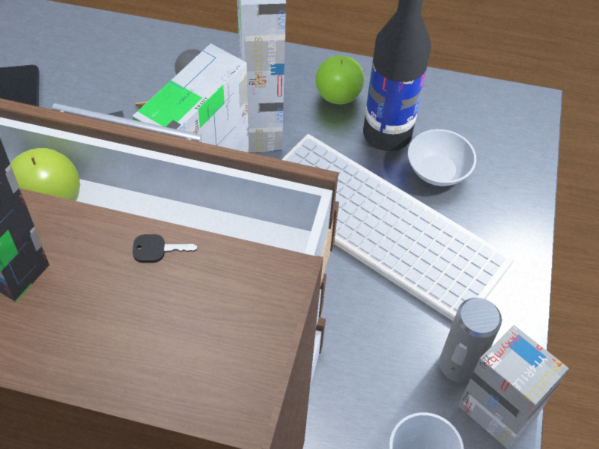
Q1. Work out how far the can near (469, 338) is from the camera's viewpoint. Use cm. Round it. Spell it out.
A1. One hundred two centimetres.

Q2. the surface at (554, 385) further from lens than the bowl near (442, 157)
(Y/N)
A2. N.

Q3. Give the 3D distance separating the can near (469, 338) and the box near (263, 69). Use cm. Round it. Spell it out.
A3. Forty-five centimetres.

Q4. Taking 200 centimetres as the threshold, is the box near (263, 69) beyond it from the camera? (Y/N)
A4. N.

Q5. How far into the scene is the surface at (483, 250), counting from the camera in cm? Round it. Spell it out.
A5. One hundred twenty-one centimetres.

Q6. What is the true 3D distance from the bowl near (442, 157) to the surface at (431, 252) in cm? Round it. Spell it out.
A6. Eighteen centimetres.

Q7. How far apart, point to point, are the surface at (372, 253) and the surface at (108, 312) in cm? Round it. Spell it out.
A7. Fifty-eight centimetres.

